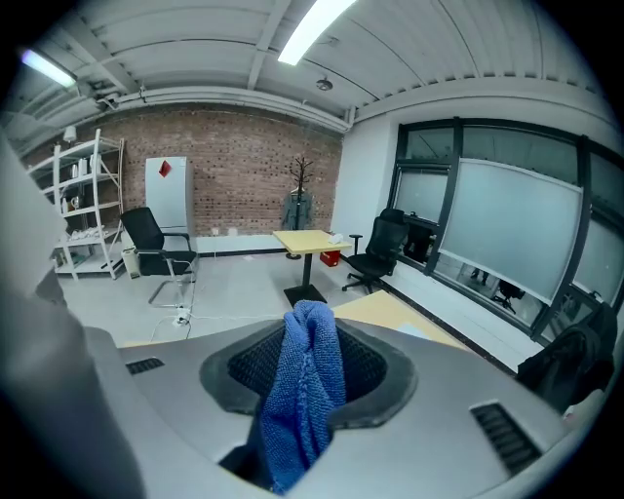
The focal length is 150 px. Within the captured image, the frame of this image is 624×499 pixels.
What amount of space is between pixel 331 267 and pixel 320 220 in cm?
117.0

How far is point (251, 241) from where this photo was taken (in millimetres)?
2838

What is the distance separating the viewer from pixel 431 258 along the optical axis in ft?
5.98

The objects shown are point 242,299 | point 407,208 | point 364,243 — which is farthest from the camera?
point 364,243

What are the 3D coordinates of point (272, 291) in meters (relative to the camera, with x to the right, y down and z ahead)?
(-0.482, 0.567, 1.939)

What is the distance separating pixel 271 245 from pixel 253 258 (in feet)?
1.58

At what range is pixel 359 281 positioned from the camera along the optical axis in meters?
2.20

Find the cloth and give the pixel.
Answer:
(310, 391)

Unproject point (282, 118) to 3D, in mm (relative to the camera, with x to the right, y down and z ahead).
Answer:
(-475, -2436, 2180)

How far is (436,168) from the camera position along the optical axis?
5.394 feet

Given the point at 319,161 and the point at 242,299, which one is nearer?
the point at 242,299

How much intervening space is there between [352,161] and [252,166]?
195.8 cm

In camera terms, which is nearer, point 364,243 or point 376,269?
point 376,269

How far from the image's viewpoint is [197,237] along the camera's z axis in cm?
233.8

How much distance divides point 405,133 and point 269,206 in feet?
9.54

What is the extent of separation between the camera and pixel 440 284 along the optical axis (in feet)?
5.52

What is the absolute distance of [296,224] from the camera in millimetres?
2848

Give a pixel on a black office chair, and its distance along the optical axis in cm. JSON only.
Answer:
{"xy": [375, 252], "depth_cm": 213.8}

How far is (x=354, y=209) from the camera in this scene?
110.20 inches

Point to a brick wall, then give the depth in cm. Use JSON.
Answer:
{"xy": [235, 167], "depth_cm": 222.0}

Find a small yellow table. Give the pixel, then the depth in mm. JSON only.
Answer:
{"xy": [310, 239], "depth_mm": 1552}
